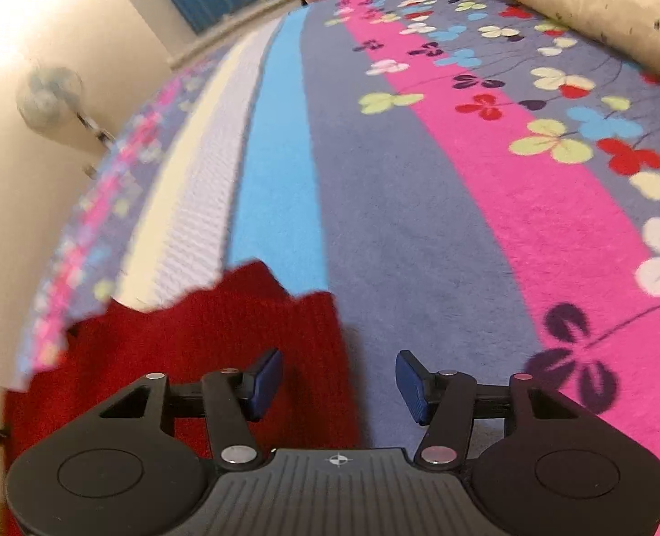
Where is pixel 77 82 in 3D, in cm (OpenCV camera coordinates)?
(-141.8, -104.4, 128.8)

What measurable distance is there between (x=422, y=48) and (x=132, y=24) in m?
1.90

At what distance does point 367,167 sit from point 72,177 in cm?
213.3

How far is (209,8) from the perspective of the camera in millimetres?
1832

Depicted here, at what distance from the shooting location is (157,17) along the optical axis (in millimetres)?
1502

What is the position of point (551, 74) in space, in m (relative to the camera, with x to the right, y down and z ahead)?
(0.272, -0.244, 0.304)

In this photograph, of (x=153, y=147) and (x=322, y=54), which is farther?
(x=153, y=147)

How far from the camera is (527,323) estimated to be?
174mm

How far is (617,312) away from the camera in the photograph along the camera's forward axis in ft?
0.49

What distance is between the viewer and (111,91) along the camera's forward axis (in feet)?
5.18

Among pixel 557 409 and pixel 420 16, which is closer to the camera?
pixel 557 409

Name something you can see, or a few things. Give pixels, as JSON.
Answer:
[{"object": "sweater", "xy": [198, 349]}]

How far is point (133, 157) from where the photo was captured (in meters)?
0.76

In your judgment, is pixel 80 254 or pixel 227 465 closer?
pixel 227 465

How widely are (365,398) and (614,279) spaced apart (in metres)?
0.18

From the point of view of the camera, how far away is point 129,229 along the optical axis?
1.612 feet

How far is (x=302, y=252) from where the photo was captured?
0.28 m

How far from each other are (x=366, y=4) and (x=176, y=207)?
863mm
